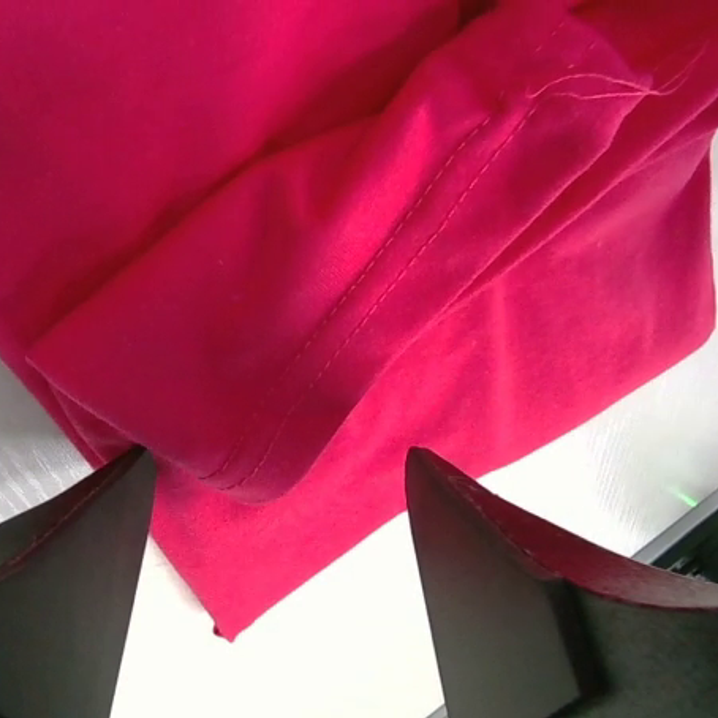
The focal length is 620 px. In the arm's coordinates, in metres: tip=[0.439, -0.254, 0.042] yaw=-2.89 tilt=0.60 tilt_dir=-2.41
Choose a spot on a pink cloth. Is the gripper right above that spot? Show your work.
Pink cloth: at (282, 244)
Going straight down, the gripper lands at: (277, 460)
Offset right in the image ~ 0.002 m
Offset up in the image ~ 0.054 m
Image right, in the arm's axes = (cos(yaw), sin(yaw)) = (cos(-2.89), sin(-2.89)) = (-0.969, -0.249)
Image up, in the arm's axes = (-sin(yaw), cos(yaw)) = (0.249, -0.969)
Move = offset right * image right + offset up * image up = 0.002 * (-0.969, -0.249) + 0.054 * (0.249, -0.969) = (0.012, -0.053) m
Target = tip + move = (0.439, -0.254) + (0.012, -0.053) = (0.451, -0.307) m
Length of the move = sqrt(0.012**2 + (-0.053)**2) = 0.054 m
Lined up (within 0.02 m)? 0.054 >= 0.02, so no
